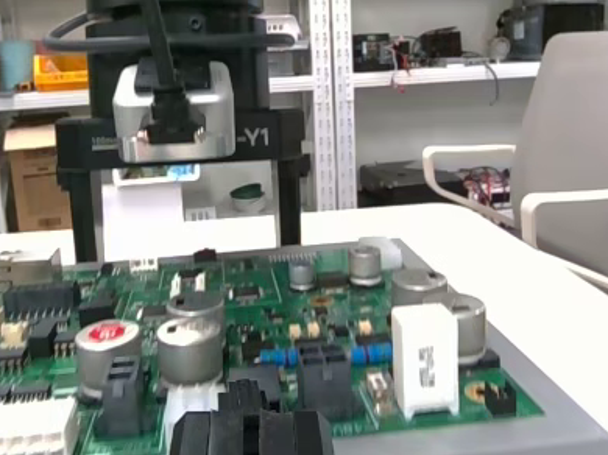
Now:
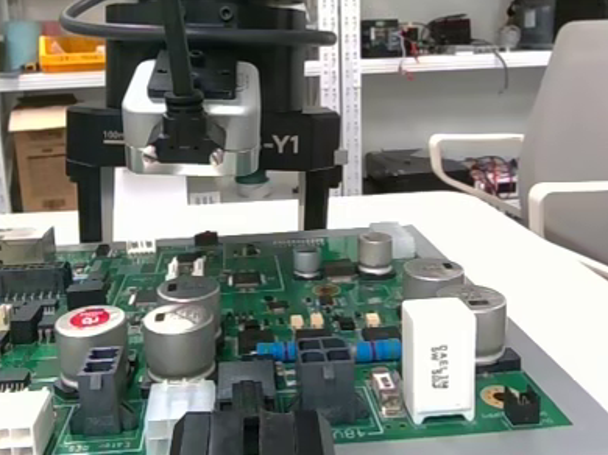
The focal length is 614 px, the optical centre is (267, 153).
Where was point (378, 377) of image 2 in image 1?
[371, 378]
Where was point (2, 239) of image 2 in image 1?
[11, 260]
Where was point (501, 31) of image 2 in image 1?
[491, 43]
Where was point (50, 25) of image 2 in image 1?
[41, 45]
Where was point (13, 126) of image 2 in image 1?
[8, 146]
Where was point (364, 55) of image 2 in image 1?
[356, 69]
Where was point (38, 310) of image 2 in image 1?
[53, 327]
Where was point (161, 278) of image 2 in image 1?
[165, 293]
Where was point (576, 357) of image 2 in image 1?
[567, 363]
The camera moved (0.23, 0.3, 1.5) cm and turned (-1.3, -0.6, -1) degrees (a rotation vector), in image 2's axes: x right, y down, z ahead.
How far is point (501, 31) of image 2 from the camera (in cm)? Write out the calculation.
Match in image 1: (491, 43)
Lens distortion: small
With the camera's turn undone = (491, 43) rotated by (1.3, 0.6, 1) degrees = (501, 32)
Shift in y = 32 - 31 = 1 px, too small to triangulate
Depth by eye ≈ 270.1 cm
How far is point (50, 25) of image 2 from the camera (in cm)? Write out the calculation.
Match in image 1: (41, 45)
Lens distortion: small
With the camera's turn undone = (41, 45) rotated by (1.3, 0.6, 1) degrees = (49, 27)
Shift in y = 27 - 25 = 2 px, too small to triangulate
Depth by eye ≈ 250.0 cm
